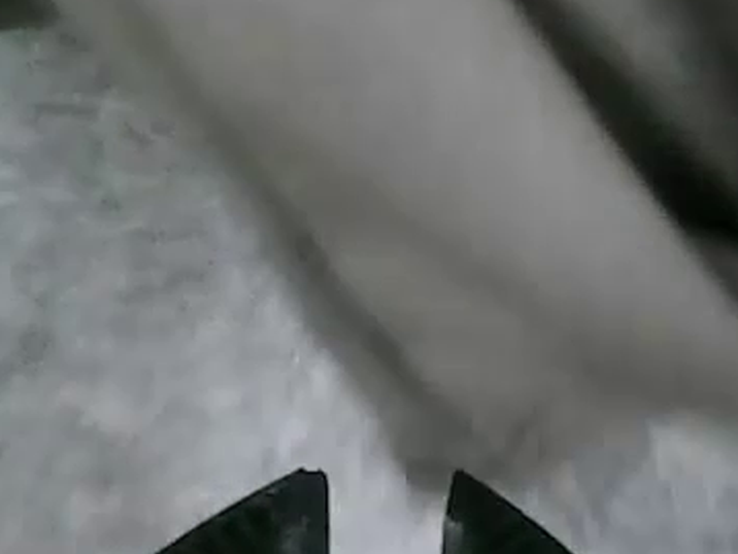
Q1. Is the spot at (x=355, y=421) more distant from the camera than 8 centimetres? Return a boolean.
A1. true

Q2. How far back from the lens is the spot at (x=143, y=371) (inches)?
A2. approx. 5.9 inches

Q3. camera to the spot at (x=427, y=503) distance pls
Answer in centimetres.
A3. approx. 15.7 centimetres

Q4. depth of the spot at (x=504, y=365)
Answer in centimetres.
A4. approx. 14.6 centimetres

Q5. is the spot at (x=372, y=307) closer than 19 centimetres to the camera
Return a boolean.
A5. true

